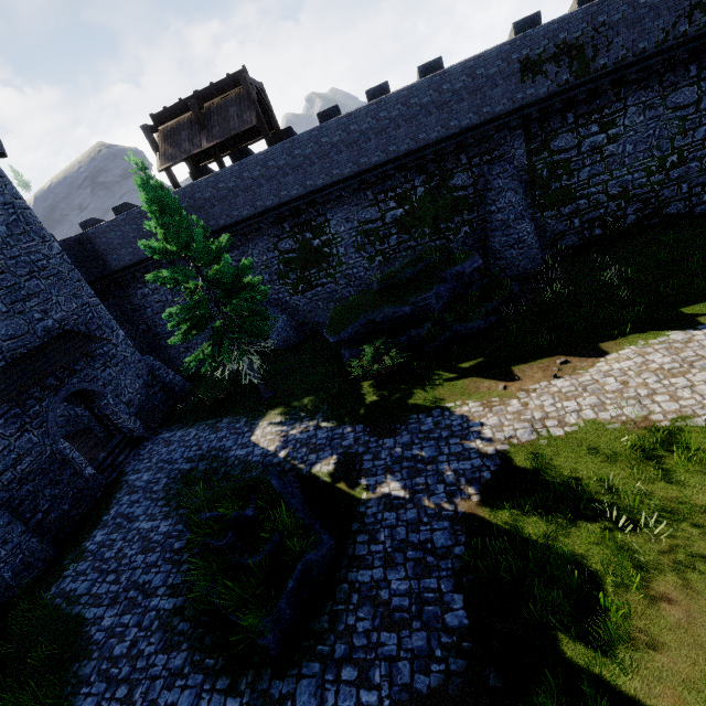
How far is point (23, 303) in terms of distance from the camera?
15.0 m

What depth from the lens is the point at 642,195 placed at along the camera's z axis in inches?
711

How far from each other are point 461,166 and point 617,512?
54.7 ft

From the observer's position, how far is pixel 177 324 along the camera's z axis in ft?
44.2

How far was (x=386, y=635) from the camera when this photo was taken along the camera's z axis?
683cm

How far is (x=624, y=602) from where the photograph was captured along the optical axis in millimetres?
6145

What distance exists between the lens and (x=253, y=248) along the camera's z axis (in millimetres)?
20953

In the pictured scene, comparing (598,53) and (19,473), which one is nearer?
(19,473)

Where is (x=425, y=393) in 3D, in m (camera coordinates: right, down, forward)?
(2.73, 1.52, 13.33)

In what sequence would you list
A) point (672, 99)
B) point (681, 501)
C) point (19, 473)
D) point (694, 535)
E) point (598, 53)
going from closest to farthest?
point (694, 535) < point (681, 501) < point (19, 473) < point (598, 53) < point (672, 99)

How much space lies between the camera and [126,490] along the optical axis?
1483 centimetres

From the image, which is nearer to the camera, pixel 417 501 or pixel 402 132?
pixel 417 501

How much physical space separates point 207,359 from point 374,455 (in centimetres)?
760

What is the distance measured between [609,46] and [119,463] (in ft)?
94.8

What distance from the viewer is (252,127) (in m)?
17.5

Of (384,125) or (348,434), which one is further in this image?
(384,125)

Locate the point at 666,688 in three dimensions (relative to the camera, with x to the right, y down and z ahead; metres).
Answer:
(4.55, 4.87, 5.12)

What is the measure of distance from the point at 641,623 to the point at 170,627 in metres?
10.1

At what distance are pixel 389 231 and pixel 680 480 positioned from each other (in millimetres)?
16350

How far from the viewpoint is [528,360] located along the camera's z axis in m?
13.0

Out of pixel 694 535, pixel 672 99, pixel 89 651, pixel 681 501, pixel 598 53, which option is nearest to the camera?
pixel 694 535

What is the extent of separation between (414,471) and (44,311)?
1729cm

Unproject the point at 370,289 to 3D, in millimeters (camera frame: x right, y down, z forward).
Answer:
(901, -3344, 18609)
